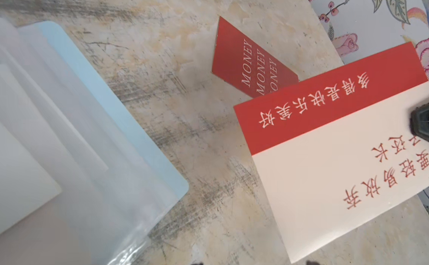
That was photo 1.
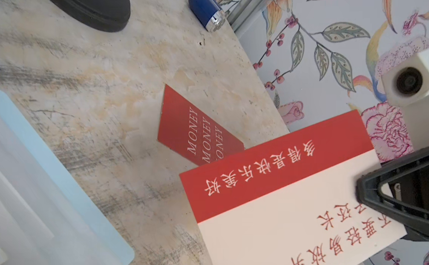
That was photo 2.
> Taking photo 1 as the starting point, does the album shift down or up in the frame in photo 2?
down
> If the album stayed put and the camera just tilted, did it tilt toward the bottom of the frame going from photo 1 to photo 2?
no
